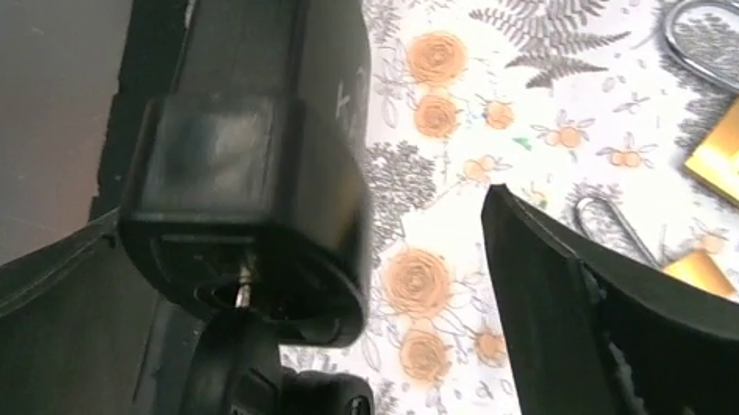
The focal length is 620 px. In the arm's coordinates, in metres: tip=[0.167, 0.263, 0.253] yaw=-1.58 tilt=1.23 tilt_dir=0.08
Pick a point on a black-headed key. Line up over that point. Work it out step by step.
Black-headed key: pixel (241, 409)
Going straight down, the gripper lands at: (326, 205)
Offset right in the picture ≈ -0.001 m
Offset up in the picture ≈ -0.042 m
Picture right, in the arm's axes = (cos(yaw), sin(yaw)) = (cos(-1.58), sin(-1.58)) = (-0.009, -1.000)
Picture up, in the arm's axes = (-sin(yaw), cos(yaw)) = (1.000, -0.009)
Move = offset right * picture right + offset up * picture up = -0.001 * (-0.009, -1.000) + (-0.042) * (1.000, -0.009) = (-0.042, 0.001) m
Goal = tip + move = (0.167, 0.263) + (-0.042, 0.001) = (0.125, 0.264) m
Length of the move = sqrt((-0.042)^2 + 0.001^2) = 0.042 m
Lined up already (within 0.02 m)? 0.042 >= 0.02, so no
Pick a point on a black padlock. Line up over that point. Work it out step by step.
Black padlock: pixel (261, 136)
Going straight down, the gripper lands at: (326, 205)
Offset right in the picture ≈ 0.008 m (as if seen from straight overhead; perspective puts the point's pixel left of the landing spot)
Offset up in the picture ≈ -0.006 m (as if seen from straight overhead; perspective puts the point's pixel above the landing spot)
Picture right, in the arm's axes = (cos(yaw), sin(yaw)) = (cos(-1.58), sin(-1.58)) = (-0.009, -1.000)
Picture up, in the arm's axes = (-sin(yaw), cos(yaw)) = (1.000, -0.009)
Move = offset right * picture right + offset up * picture up = 0.008 * (-0.009, -1.000) + (-0.006) * (1.000, -0.009) = (-0.006, -0.008) m
Goal = tip + move = (0.167, 0.263) + (-0.006, -0.008) = (0.161, 0.255) m
Length of the move = sqrt((-0.006)^2 + (-0.008)^2) = 0.010 m
Lined up already (within 0.02 m)? 0.010 < 0.02, so yes
